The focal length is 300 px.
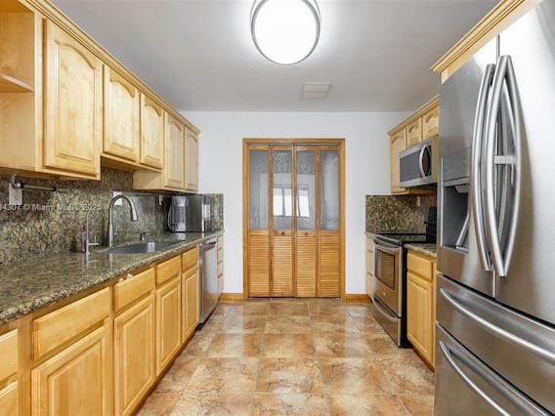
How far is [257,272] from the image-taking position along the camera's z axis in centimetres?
405

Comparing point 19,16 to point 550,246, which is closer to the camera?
point 550,246

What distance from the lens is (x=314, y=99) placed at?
3.44m

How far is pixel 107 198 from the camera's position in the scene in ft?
8.52

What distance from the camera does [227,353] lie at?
2517 mm

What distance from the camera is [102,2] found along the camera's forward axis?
1.87 m

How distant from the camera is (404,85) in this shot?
304 centimetres

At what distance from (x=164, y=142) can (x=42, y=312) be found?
213 centimetres

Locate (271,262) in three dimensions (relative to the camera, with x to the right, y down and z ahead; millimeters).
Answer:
(-78, 725, 4049)

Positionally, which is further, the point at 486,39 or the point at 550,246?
the point at 486,39

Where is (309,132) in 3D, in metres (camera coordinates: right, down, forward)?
(0.43, -1.00, 3.99)

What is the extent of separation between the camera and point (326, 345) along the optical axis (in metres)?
2.64

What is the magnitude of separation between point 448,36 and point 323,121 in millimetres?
1964

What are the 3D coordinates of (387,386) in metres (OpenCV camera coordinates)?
(0.75, 1.22, 2.04)

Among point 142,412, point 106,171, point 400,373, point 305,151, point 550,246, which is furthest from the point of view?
point 305,151

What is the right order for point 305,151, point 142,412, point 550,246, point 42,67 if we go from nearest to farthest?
point 550,246 < point 42,67 < point 142,412 < point 305,151

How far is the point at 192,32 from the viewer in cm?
217

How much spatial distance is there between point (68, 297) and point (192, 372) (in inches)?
54.1

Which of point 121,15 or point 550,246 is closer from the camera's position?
point 550,246

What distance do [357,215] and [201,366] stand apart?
8.40 ft

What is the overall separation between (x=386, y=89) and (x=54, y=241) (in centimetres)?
318

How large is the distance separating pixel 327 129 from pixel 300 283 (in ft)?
6.84

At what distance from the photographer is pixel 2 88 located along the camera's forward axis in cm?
141
